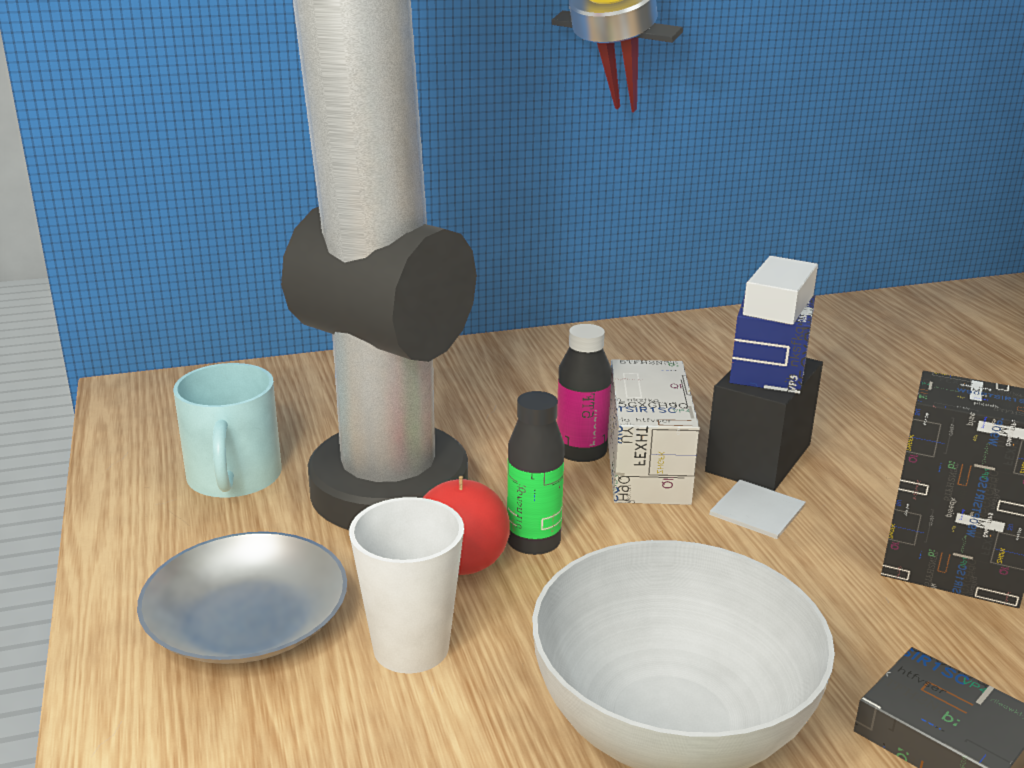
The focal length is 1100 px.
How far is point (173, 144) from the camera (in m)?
1.029
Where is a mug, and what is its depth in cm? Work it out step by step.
Position in the image: (228, 429)
Endpoints: (221, 364), (234, 496)
Size in pixels = sqrt((234 - 221)**2 + (496 - 364)**2) = 133 px
Physical size ~ 11.6 cm
Distance from the camera = focal length * physical size / size in pixels = 1100 * 11.6 / 133 = 95.9 cm
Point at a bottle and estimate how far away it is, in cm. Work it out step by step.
Position in the image: (584, 395)
Endpoints: (581, 461), (586, 324)
Size in pixels = sqrt((586 - 581)**2 + (461 - 324)**2) = 137 px
Physical size ~ 12.3 cm
Distance from the camera = focal length * physical size / size in pixels = 1100 * 12.3 / 137 = 98.8 cm
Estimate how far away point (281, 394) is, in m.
1.077
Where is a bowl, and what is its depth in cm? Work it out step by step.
Position in the image: (242, 597)
Endpoints: (138, 615), (346, 580)
Size in pixels = sqrt((346 - 138)**2 + (615 - 580)**2) = 211 px
Physical size ~ 14.0 cm
Distance from the camera = focal length * physical size / size in pixels = 1100 * 14.0 / 211 = 73.0 cm
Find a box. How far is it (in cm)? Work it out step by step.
Position in the image: (962, 492)
Endpoints: (950, 591), (993, 383)
Size in pixels = sqrt((993 - 950)**2 + (591 - 383)**2) = 212 px
Physical size ~ 15.7 cm
Distance from the camera = focal length * physical size / size in pixels = 1100 * 15.7 / 212 = 81.5 cm
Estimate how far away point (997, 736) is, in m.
0.645
